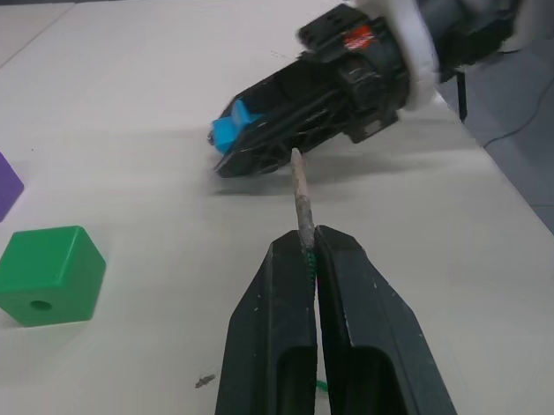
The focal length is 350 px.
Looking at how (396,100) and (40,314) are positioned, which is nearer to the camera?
(40,314)

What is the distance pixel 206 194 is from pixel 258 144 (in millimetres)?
45

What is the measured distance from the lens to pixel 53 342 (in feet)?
0.455

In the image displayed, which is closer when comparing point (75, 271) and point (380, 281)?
point (380, 281)

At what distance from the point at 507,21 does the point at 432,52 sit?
35 millimetres

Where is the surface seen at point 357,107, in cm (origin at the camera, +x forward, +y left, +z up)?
(16.3, -3.8, 4.7)

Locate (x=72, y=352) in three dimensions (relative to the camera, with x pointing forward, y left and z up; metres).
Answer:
(0.135, 0.080, -0.057)

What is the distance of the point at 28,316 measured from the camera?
0.138m

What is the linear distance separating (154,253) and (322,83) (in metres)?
0.115

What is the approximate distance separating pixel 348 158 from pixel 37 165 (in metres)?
0.198

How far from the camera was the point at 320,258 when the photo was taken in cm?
8.4

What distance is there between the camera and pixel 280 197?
19.2 centimetres

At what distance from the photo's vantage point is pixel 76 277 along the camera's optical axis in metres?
0.139

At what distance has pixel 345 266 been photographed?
75 mm

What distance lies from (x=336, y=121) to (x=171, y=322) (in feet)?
0.391

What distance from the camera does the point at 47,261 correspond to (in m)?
0.133

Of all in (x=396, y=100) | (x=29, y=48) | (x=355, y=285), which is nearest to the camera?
(x=355, y=285)

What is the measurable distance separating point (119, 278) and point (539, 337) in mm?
177

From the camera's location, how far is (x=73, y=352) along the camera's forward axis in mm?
135

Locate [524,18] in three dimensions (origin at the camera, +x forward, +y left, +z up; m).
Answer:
(0.160, -0.115, 0.088)

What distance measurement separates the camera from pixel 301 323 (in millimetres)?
62

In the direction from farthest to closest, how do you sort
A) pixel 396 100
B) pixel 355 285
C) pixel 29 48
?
pixel 29 48 > pixel 396 100 > pixel 355 285
